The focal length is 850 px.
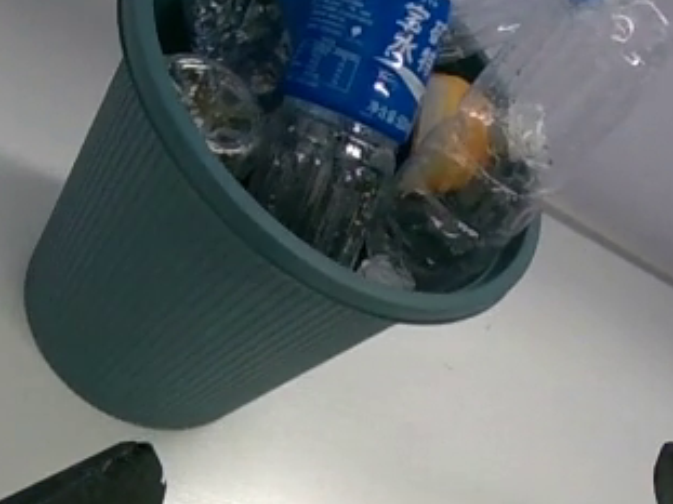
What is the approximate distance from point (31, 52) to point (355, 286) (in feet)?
1.247

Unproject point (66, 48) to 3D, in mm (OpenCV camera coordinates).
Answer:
(-188, -140, 643)

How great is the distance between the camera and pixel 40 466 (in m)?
0.483

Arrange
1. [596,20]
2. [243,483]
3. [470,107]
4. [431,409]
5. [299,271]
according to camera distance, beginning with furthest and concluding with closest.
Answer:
[431,409] > [243,483] > [470,107] > [596,20] > [299,271]

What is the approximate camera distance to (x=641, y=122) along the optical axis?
0.850m

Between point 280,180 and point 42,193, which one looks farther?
point 42,193

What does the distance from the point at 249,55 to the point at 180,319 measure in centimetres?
12.8

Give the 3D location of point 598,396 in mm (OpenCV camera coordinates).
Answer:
(259, 142, 807)

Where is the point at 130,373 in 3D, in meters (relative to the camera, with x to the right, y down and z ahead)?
(-0.110, 0.066, 0.468)

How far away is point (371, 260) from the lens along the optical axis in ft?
1.346

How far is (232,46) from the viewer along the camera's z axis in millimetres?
419

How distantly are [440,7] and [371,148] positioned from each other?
0.234 ft

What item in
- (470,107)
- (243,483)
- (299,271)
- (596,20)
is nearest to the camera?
(299,271)

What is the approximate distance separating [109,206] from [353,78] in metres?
0.122

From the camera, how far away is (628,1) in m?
0.367

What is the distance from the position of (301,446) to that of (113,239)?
0.242m

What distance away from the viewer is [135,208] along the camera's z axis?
37.6 centimetres

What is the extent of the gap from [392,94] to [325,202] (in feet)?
0.186

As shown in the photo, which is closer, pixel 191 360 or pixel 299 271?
pixel 299 271

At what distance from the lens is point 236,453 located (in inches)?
21.80

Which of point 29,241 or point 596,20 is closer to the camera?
point 596,20

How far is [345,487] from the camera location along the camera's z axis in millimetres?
586

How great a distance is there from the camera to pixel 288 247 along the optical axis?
32.8cm
